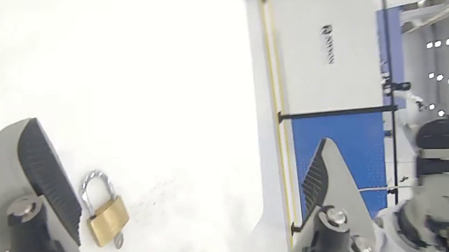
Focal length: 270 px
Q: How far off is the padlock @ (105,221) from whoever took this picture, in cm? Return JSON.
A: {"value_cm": 28.9}
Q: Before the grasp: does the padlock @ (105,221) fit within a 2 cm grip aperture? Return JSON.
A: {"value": false}
